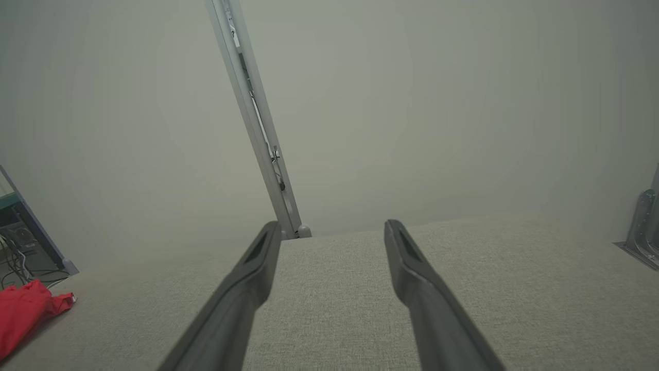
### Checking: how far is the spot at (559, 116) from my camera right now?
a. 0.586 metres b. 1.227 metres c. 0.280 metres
a. 0.586 metres

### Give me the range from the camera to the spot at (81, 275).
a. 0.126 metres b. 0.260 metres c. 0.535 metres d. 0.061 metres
c. 0.535 metres

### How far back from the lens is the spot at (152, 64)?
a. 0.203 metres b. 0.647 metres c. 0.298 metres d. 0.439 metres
b. 0.647 metres

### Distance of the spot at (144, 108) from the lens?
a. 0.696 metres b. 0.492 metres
a. 0.696 metres

